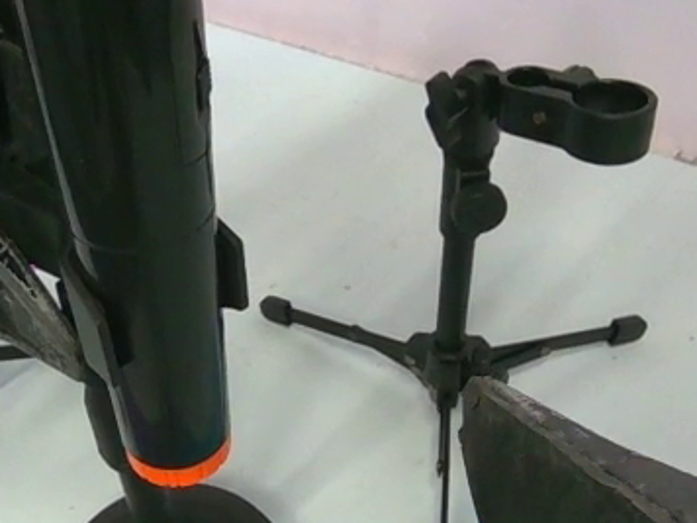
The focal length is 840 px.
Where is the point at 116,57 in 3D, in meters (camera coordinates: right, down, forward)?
(-0.044, -0.038, 0.155)

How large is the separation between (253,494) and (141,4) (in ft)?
1.02

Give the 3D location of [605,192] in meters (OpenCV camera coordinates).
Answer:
(0.171, -0.046, 0.609)

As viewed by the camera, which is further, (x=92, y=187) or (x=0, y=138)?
(x=0, y=138)

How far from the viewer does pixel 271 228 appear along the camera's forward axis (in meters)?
0.58

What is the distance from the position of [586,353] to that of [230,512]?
0.22 meters

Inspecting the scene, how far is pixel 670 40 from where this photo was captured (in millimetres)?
628

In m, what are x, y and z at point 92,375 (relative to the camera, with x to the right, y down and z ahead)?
(-0.076, 0.034, 0.240)

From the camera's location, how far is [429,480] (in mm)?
422

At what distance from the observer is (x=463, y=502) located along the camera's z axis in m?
0.41

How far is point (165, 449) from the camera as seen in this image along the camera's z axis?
0.743 ft

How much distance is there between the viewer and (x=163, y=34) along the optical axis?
0.514 feet

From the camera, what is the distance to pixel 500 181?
62.0 cm

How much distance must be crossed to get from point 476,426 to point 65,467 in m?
0.34

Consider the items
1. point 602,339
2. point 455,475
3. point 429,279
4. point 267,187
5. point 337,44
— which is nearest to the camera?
point 455,475

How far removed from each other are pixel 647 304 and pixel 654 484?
0.44 meters

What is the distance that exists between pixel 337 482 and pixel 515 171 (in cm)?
30.1

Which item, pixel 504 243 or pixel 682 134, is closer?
pixel 504 243

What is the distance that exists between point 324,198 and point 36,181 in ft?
1.24

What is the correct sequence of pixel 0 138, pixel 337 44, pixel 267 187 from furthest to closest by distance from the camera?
pixel 337 44
pixel 267 187
pixel 0 138

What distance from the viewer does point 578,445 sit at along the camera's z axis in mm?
114

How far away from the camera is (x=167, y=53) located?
0.16m

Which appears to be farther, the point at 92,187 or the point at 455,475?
the point at 455,475
